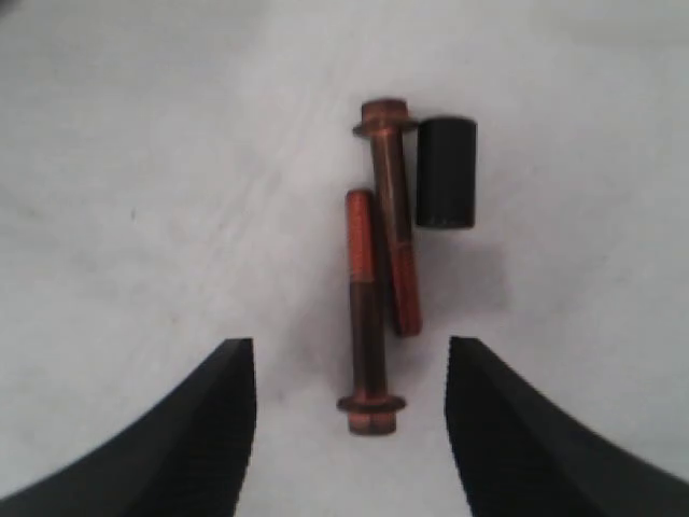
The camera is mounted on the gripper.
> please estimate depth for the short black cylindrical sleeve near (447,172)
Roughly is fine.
roughly 16 centimetres
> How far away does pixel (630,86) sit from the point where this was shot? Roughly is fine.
roughly 18 centimetres
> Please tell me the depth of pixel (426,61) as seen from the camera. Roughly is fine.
roughly 17 centimetres
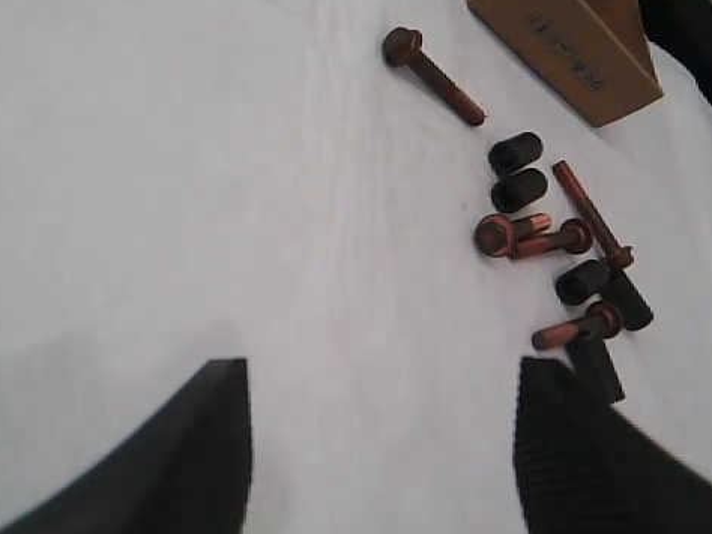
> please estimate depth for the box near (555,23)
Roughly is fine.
roughly 44 centimetres
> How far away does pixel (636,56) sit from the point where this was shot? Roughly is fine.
roughly 51 centimetres
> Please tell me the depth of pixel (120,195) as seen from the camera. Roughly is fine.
roughly 22 centimetres
